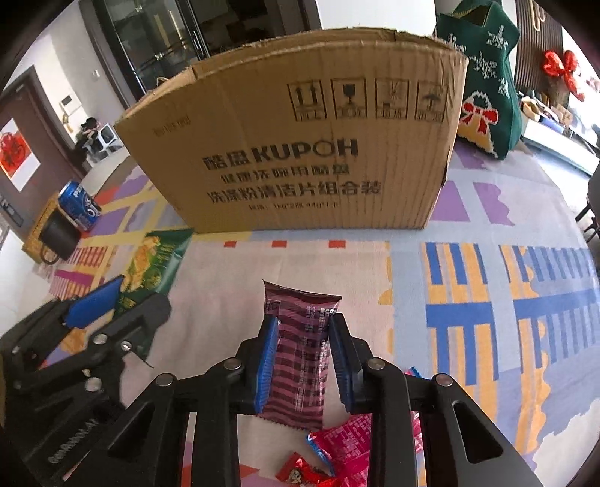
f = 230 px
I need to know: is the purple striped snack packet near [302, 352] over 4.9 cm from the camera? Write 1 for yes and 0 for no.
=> 1
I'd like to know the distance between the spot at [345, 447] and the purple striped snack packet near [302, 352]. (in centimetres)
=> About 6.7 cm.
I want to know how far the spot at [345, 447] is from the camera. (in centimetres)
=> It's about 10.0 cm away.
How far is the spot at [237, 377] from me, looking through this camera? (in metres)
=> I'd say 0.070 m.
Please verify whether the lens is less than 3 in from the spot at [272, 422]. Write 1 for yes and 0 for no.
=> 0
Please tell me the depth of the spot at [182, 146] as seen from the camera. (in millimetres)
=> It's about 128 mm away.
